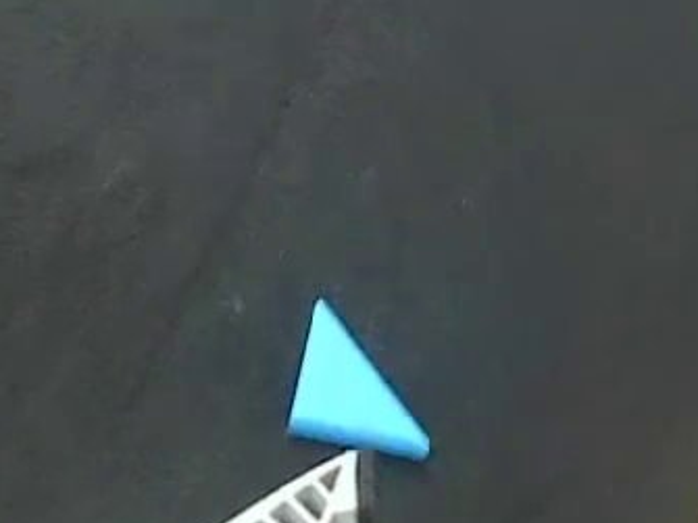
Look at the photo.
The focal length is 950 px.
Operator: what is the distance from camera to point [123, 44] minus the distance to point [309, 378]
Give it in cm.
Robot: Around 5.0 cm deeper.
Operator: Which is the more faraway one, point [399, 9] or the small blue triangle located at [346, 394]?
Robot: Point [399, 9] is deeper.
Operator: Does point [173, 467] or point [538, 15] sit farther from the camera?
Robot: Point [538, 15], by depth.
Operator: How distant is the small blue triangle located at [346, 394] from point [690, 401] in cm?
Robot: It's about 9.2 cm.
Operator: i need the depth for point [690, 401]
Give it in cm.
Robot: About 24.1 cm.
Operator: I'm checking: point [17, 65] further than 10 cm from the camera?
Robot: yes
